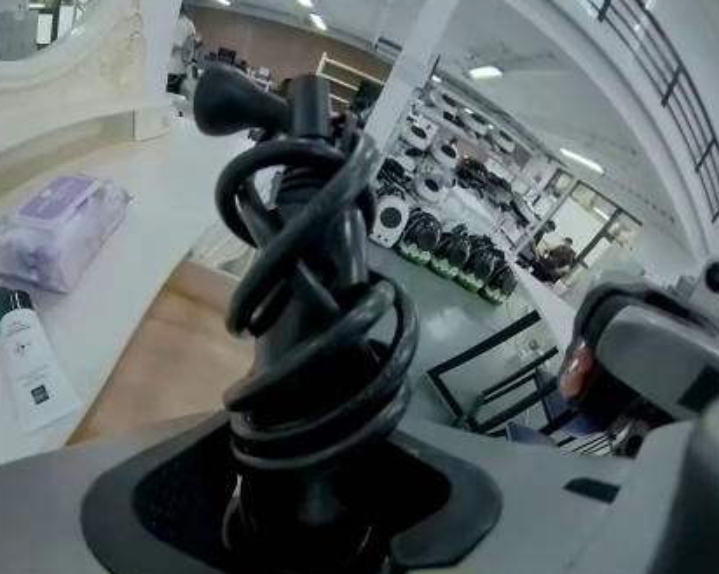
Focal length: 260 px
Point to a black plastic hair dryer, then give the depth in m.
(308,447), 0.07m
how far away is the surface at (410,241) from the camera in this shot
Approx. 2.33m
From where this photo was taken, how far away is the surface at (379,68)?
Approx. 3.98m
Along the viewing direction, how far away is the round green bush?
I don't see any round green bush in this image.
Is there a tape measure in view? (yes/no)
No
